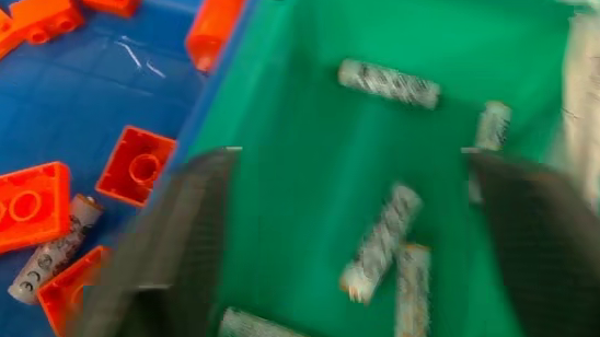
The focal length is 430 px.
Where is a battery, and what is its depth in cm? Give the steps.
Position in the image: (52, 247)
Endpoints: (46, 243), (69, 260)
Size in the image = √((69 − 46)² + (260 − 243)²) = 29 px
True size ≈ 1.3 cm
Distance from the camera = focal length × true size / size in the image = 430 × 1.3 / 29 = 19.3 cm
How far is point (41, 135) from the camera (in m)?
0.225
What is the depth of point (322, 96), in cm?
22.0
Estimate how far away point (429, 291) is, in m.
0.179
